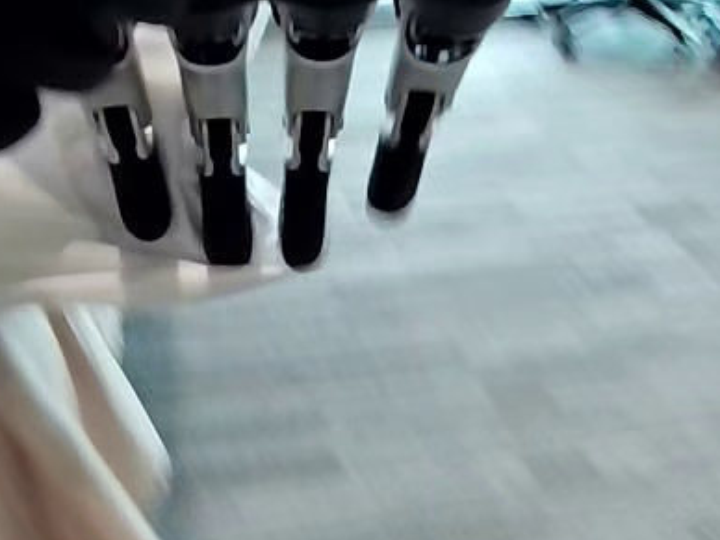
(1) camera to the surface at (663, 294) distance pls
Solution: Approx. 109.4 centimeters
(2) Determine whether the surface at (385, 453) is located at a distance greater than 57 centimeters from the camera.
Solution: Yes
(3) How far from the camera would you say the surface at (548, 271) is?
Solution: Approx. 109.9 centimeters
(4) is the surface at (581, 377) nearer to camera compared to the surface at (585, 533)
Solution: No
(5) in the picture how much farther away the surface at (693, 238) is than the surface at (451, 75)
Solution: Approx. 112.5 centimeters
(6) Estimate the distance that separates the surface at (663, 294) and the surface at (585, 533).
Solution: Approx. 53.5 centimeters
